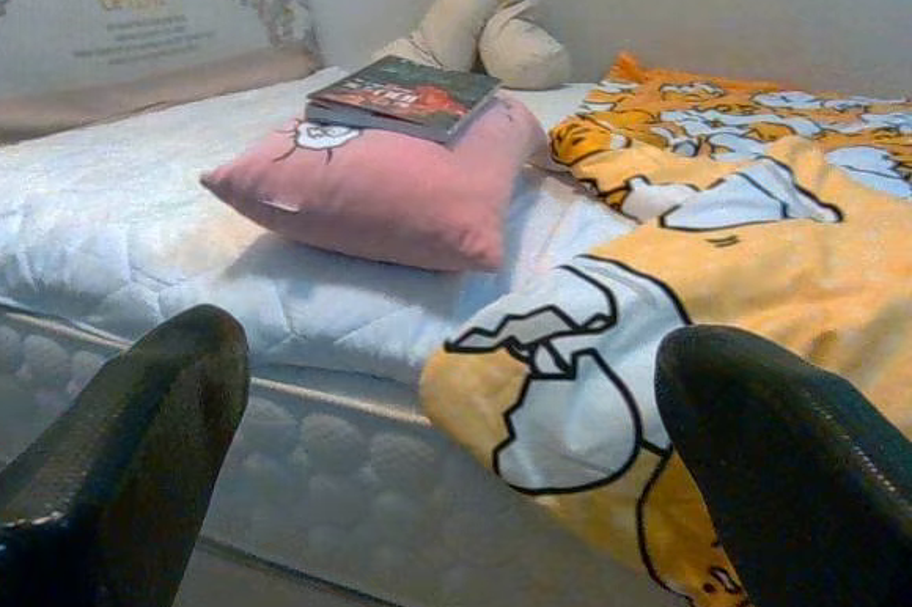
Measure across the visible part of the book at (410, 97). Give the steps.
Actual span ≈ 15.6 cm
Edges: (329, 85), (480, 109)
Span in pixels = √((480 − 329)² + (109 − 85)²) = 153 px
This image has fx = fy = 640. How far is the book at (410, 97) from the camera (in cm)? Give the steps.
Distance = focal length × actual span ÷ span in pixels = 640 × 15.6 ÷ 153 = 65.3 cm
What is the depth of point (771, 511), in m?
0.08
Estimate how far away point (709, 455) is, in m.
0.09
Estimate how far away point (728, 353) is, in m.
0.09
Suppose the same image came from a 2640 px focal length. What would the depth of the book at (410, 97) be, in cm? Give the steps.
Distance = focal length × actual span ÷ span in pixels = 2640 × 15.6 ÷ 153 = 269.2 cm
